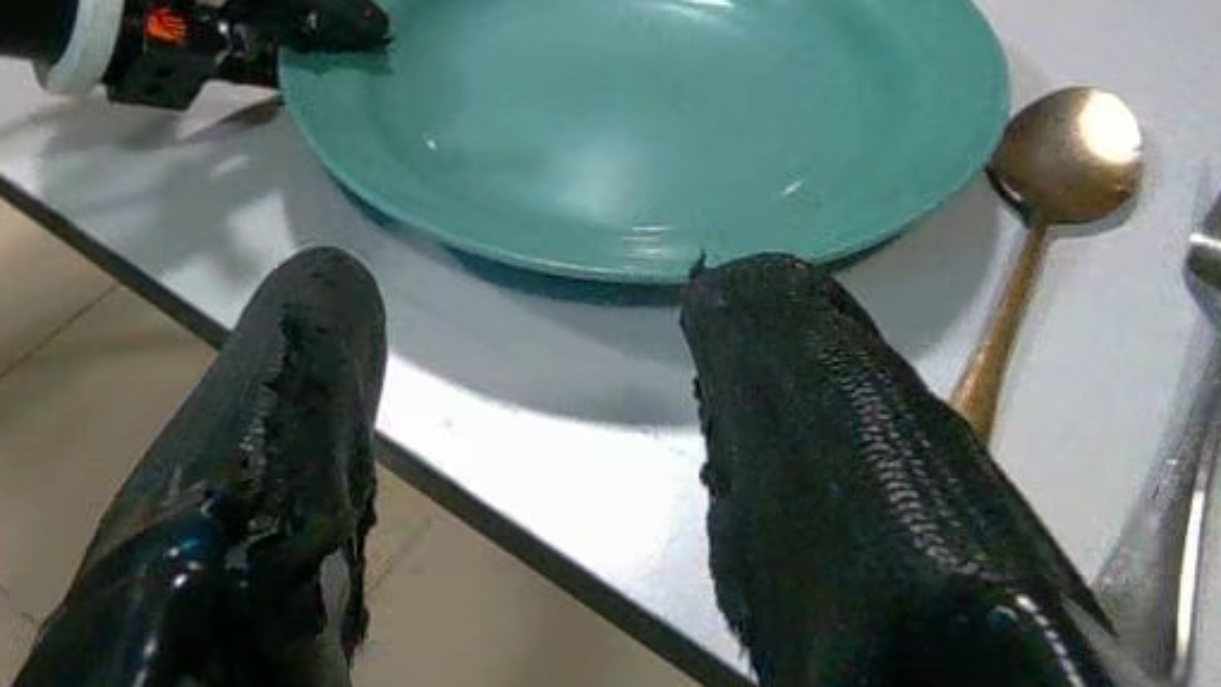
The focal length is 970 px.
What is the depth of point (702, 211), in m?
0.297
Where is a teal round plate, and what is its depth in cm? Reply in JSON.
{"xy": [638, 75], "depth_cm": 35.1}
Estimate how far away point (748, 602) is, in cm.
7.6
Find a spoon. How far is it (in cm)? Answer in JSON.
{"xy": [1068, 159], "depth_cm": 29.7}
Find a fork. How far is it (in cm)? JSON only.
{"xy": [1147, 582], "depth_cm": 21.1}
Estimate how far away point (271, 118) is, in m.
0.350
